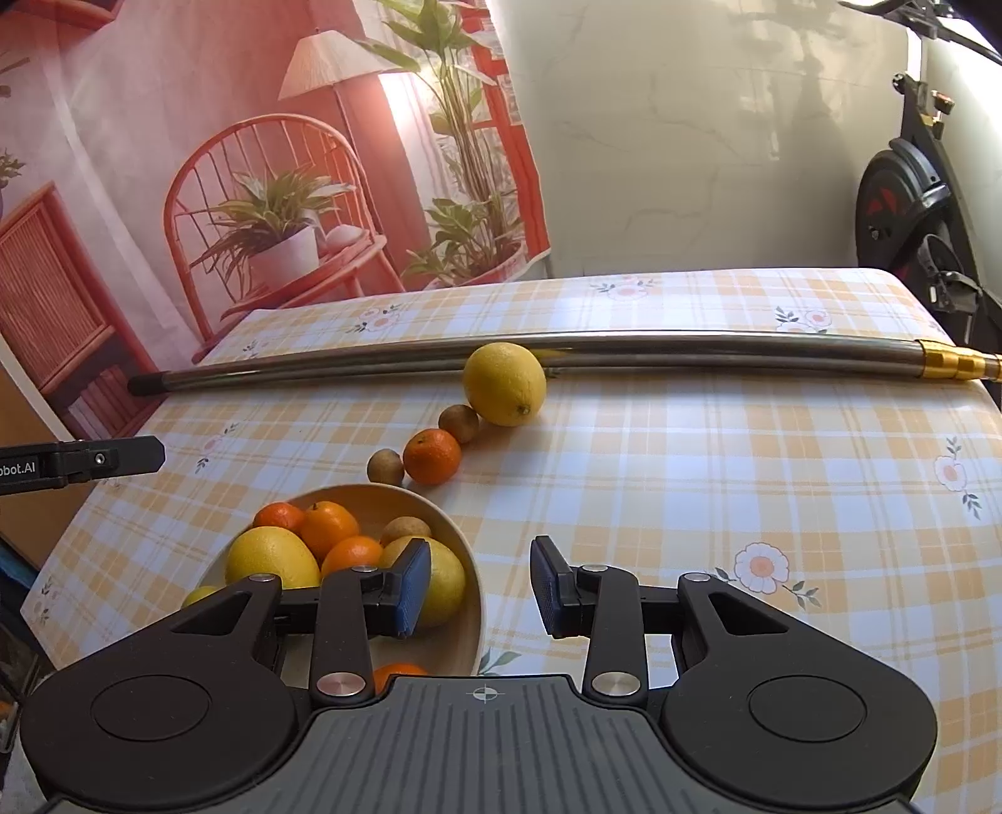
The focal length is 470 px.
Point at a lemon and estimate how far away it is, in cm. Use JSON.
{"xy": [502, 374], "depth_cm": 30.4}
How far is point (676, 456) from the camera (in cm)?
27.2
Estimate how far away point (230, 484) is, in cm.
37.2
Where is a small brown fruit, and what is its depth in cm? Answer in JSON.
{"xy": [457, 419], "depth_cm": 31.8}
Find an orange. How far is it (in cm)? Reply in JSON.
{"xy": [433, 456], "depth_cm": 29.6}
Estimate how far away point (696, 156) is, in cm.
105.4
